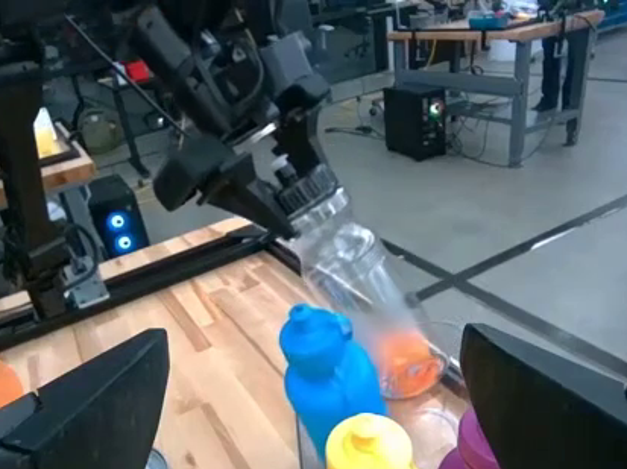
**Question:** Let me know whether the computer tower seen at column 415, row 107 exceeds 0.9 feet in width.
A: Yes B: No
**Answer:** A: Yes

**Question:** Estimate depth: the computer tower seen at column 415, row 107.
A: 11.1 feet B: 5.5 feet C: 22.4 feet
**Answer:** A: 11.1 feet

